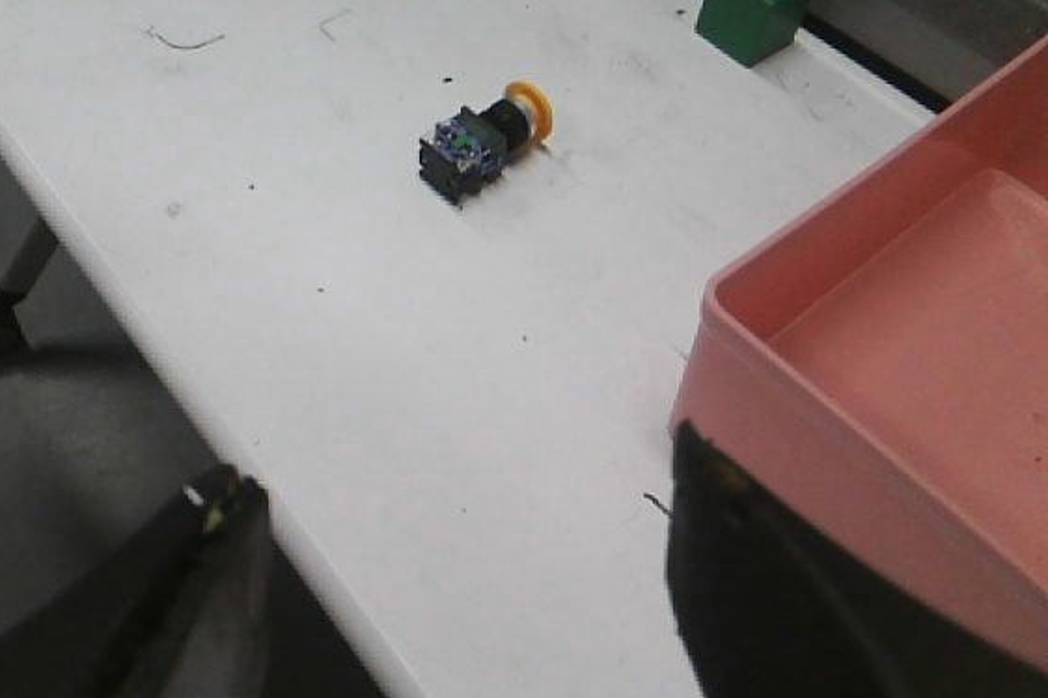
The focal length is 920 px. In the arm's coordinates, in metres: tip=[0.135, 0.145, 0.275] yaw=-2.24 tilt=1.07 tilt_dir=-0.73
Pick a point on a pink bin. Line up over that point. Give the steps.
Pink bin: pixel (868, 368)
Where the gripper would land: below the image
Error right in the image ≈ 0.228 m
Error up in the image ≈ 0.210 m
Image right, in the arm's axes = (cos(yaw), sin(yaw)) = (cos(-2.24), sin(-2.24)) = (-0.620, -0.784)
Image up, in the arm's axes = (-sin(yaw), cos(yaw)) = (0.784, -0.620)
Move = error right · image right + error up · image up = 0.228 · (-0.620, -0.784) + 0.210 · (0.784, -0.620) = (0.023, -0.309) m
Target = tip + move = (0.135, 0.145) + (0.023, -0.309) = (0.158, -0.164) m
Distance to move = √(0.023² + (-0.309)²) = 0.310 m
Lined up before the move (within 0.02 m)? 0.310 ≥ 0.02, so no
